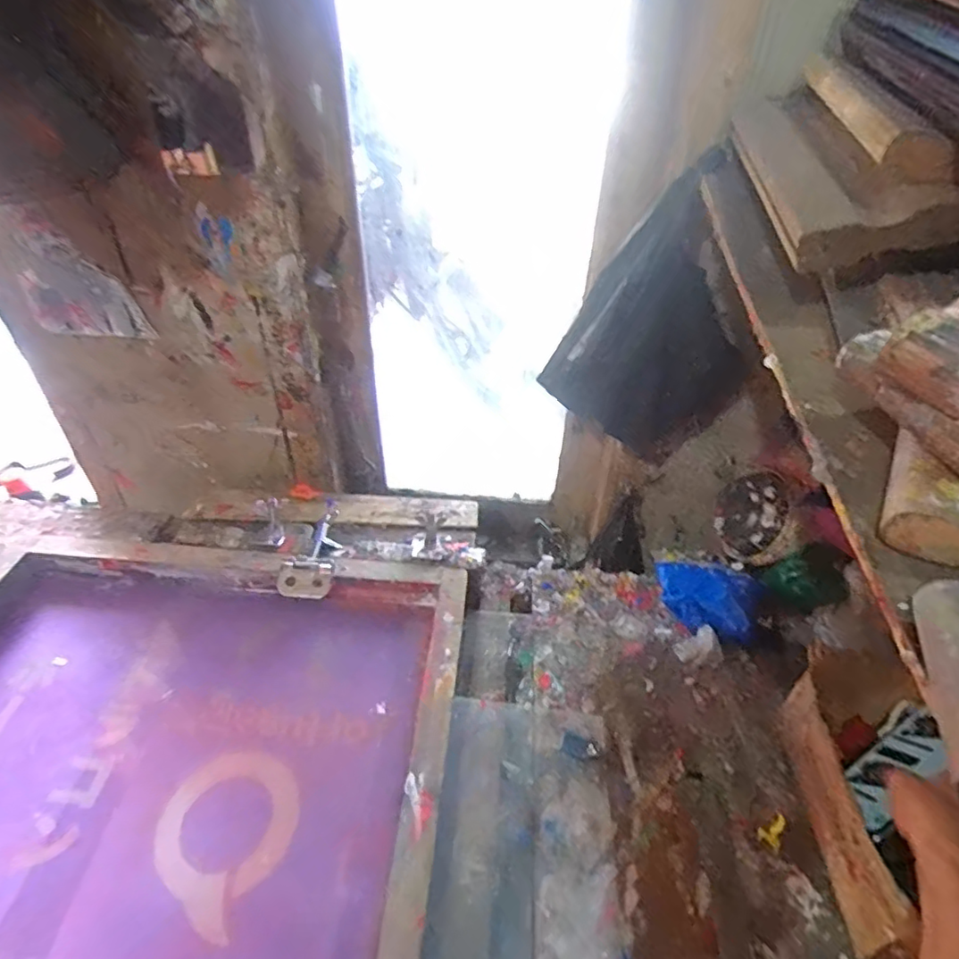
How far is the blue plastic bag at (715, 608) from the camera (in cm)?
70.5
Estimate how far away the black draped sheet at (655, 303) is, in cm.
65.2
